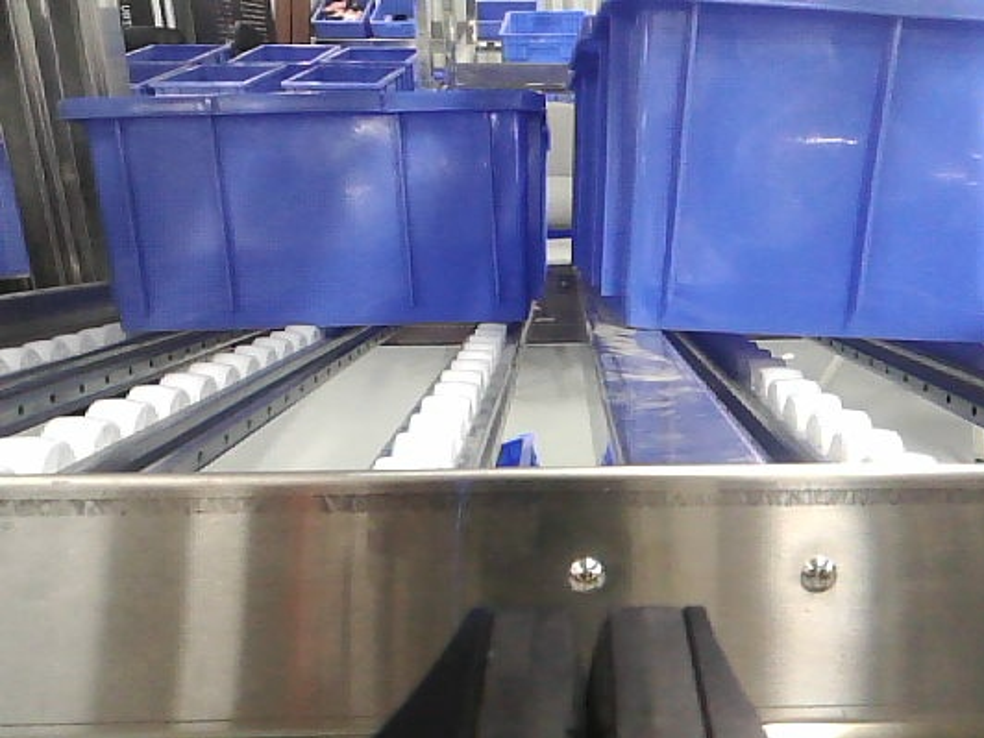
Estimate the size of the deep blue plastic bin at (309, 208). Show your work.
Actual span ≈ 33.4 cm
Edges: (103, 214), (543, 203)
Span in the image = √((543 − 103)² + (214 − 203)²) = 440 px
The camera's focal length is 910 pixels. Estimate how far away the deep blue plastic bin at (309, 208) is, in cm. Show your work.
Distance = focal length × actual span ÷ span in the image = 910 × 33.4 ÷ 440 = 69.1 cm
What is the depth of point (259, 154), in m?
0.680
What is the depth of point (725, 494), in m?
0.224
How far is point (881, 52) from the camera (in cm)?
44.6
